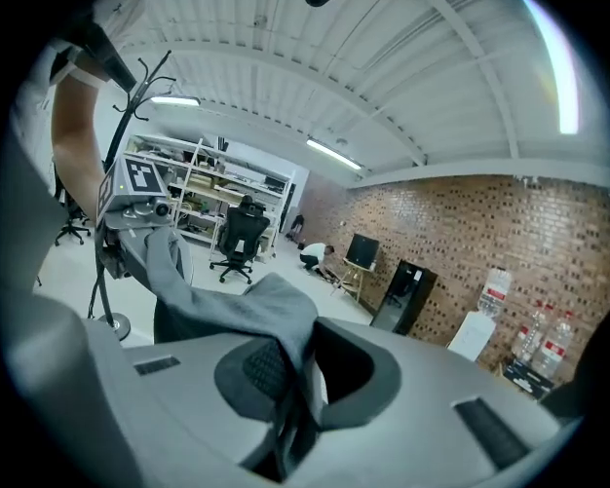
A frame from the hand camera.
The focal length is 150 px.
What's the camera depth reading for pixel (336, 222)?

That's 13.6 feet.

How far is pixel (317, 126) from me, looking through this camera?

Close to 7.5 feet.

State how much farther from the camera pixel (229, 126) is than pixel (215, 236).

Close to 1.2 feet.

Find the depth of pixel (248, 112).

Estimated at 7.4 feet.

What's the range from the camera to pixel (343, 201)?

Pixel (343, 201) sits about 13.4 feet away.

Not the pixel distance, the real one: how far is pixel (215, 236) from pixel (343, 201)?

Around 11.1 feet.

Estimate the distance between the camera and pixel (275, 148).

The camera is 10.2 feet from pixel (275, 148).

If you stretched a string from pixel (248, 112) straight to pixel (336, 222), how long would it be?

Roughly 11.3 feet in a straight line.

